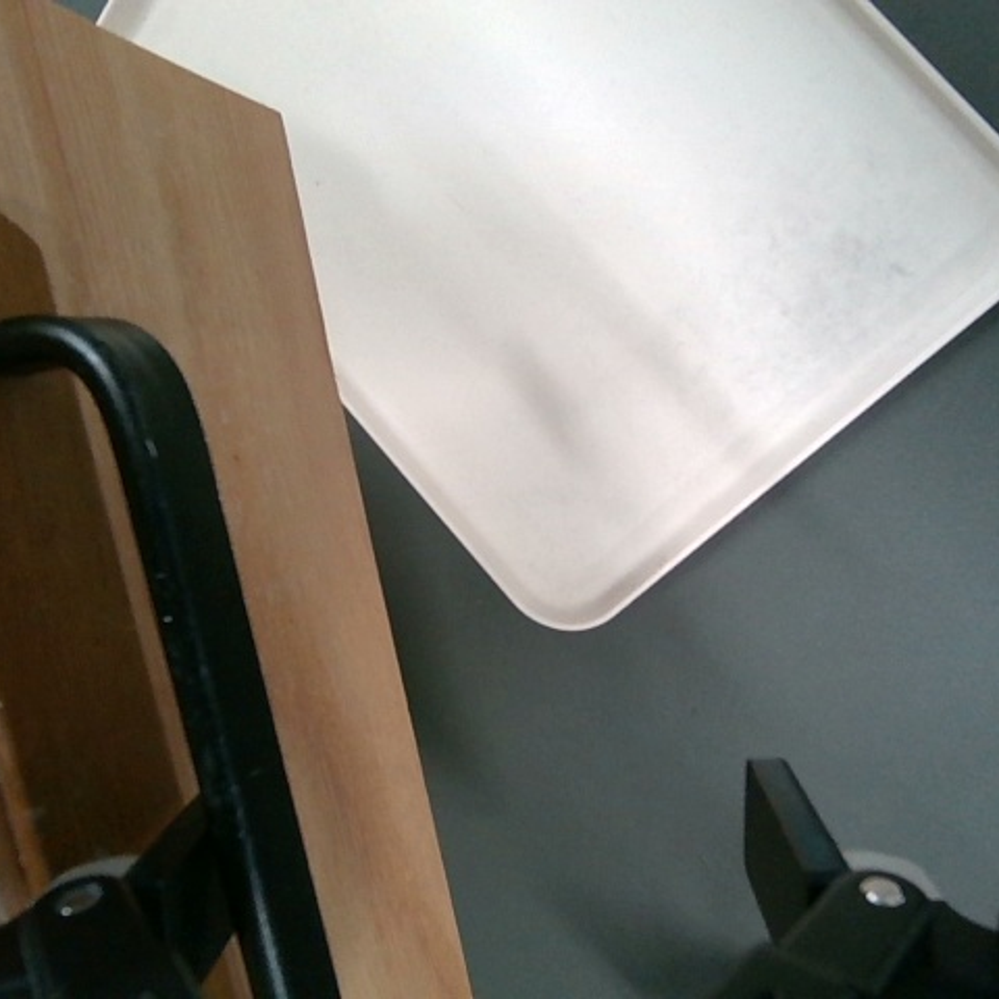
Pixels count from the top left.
How would you describe where the dark bar handle at pixel (188,604) is, relative to the fingers, on all three gripper axes? Round it.
Left by 4 centimetres, up by 4 centimetres, back by 4 centimetres
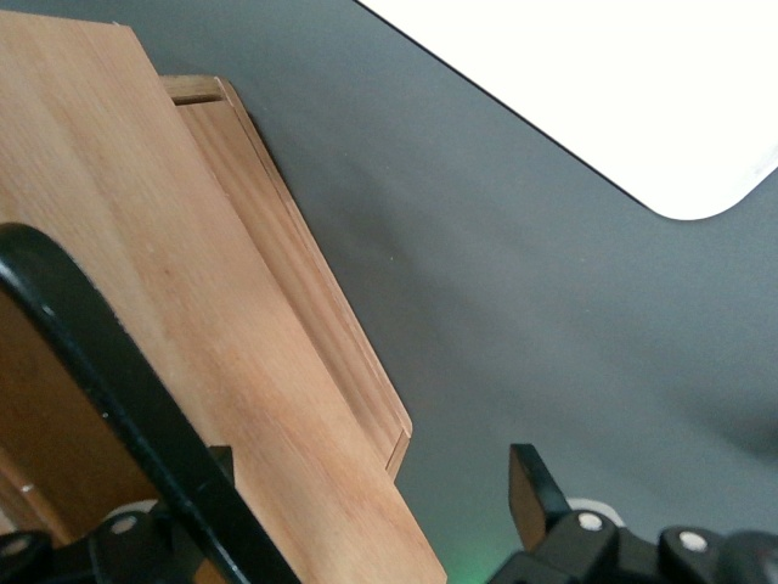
How would you describe where the handle at pixel (110,365) is, relative to the fingers, on all three gripper axes? Round it.
Left by 5 centimetres, up by 5 centimetres, back by 6 centimetres
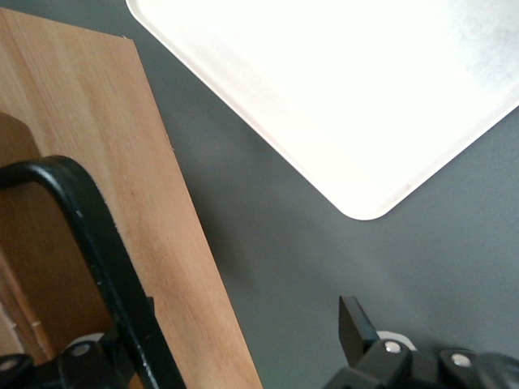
How would you describe where the handle bar at pixel (98,252) is, relative to the fingers, on all three gripper axes? Round it.
Left by 4 centimetres, up by 4 centimetres, back by 5 centimetres
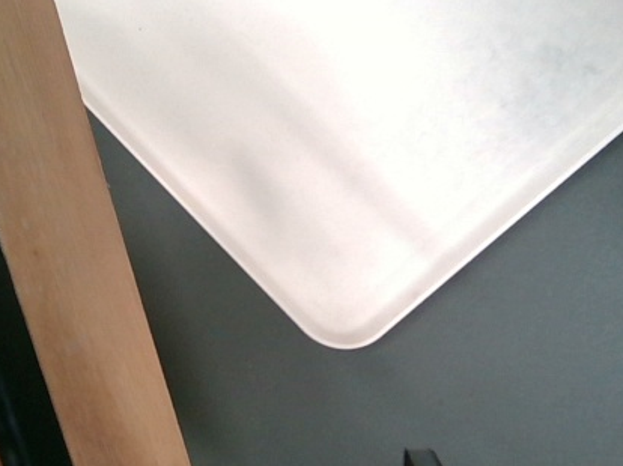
How would you describe where the dark bar handle at pixel (0,397) is, relative to the fingers, on all three gripper axes? Round it.
Left by 4 centimetres, up by 3 centimetres, back by 4 centimetres
